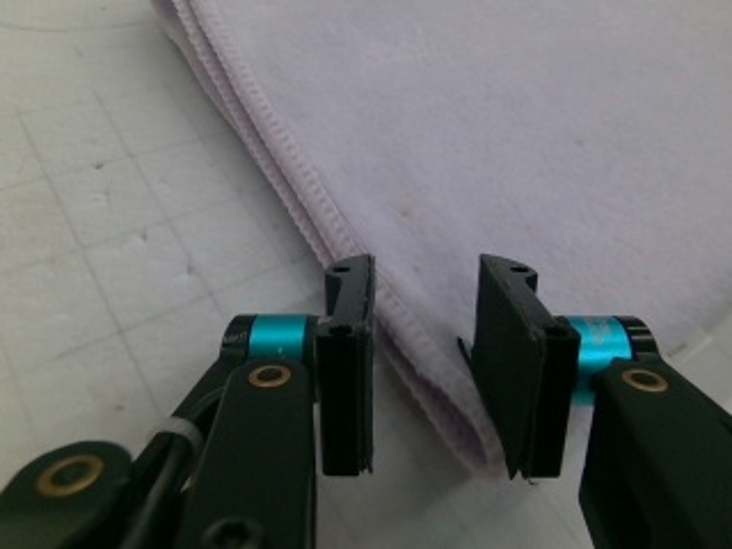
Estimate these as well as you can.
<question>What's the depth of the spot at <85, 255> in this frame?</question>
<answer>Maybe 4.5 inches.</answer>
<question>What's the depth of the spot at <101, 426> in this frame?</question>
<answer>Maybe 3.7 inches.</answer>
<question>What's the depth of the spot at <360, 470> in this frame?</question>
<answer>Maybe 3.0 inches.</answer>
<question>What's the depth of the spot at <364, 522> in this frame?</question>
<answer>Maybe 3.8 inches.</answer>
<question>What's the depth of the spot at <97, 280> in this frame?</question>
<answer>Maybe 4.4 inches.</answer>
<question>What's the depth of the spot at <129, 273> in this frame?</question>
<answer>Maybe 4.5 inches.</answer>
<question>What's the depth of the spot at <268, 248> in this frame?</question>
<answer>About 5.0 inches from the camera.</answer>
